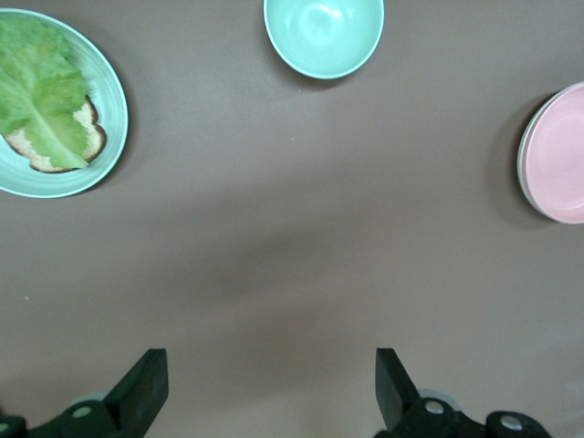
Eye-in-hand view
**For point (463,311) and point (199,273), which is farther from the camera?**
Point (463,311)

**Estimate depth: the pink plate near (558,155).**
51.4 cm

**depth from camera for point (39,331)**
47.3 cm

